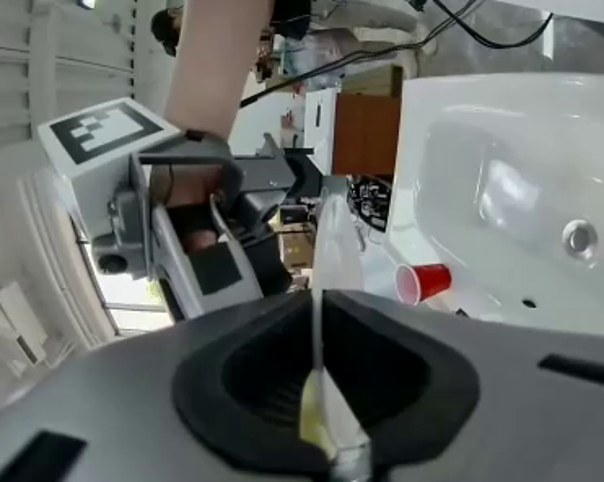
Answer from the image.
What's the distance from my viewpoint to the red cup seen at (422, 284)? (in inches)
Roughly 14.7 inches from the viewpoint.
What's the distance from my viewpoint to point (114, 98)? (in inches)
Roughly 88.6 inches from the viewpoint.
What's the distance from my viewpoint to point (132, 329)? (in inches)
Roughly 208.5 inches from the viewpoint.
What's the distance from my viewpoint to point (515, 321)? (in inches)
Roughly 10.7 inches from the viewpoint.
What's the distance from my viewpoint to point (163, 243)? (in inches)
Roughly 4.4 inches from the viewpoint.
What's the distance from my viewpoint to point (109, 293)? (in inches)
Roughly 186.7 inches from the viewpoint.
